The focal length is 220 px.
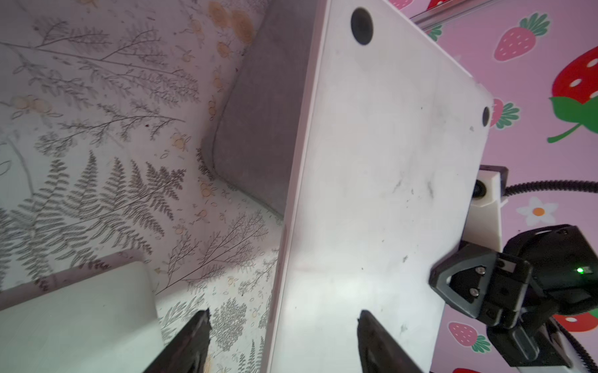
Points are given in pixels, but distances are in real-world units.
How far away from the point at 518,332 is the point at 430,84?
0.221 m

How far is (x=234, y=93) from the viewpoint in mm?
267

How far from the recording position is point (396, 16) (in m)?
0.132

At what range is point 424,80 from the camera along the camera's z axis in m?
0.152

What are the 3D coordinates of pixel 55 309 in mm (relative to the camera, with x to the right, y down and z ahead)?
(-188, 89, 161)

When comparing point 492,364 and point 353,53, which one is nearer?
point 353,53

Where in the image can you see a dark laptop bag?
(257, 123)

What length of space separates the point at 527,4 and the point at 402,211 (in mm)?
718

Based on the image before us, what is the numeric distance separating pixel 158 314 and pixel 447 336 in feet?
2.639

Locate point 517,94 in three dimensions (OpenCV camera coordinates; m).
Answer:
(0.517, -0.205, 0.558)

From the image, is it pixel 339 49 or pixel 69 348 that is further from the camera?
pixel 69 348

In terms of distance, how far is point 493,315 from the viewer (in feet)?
0.686

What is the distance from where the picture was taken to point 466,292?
0.214 meters

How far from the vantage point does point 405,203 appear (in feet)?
0.522

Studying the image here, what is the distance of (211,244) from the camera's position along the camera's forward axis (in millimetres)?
265

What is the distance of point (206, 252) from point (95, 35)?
219 millimetres

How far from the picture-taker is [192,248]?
0.246 m
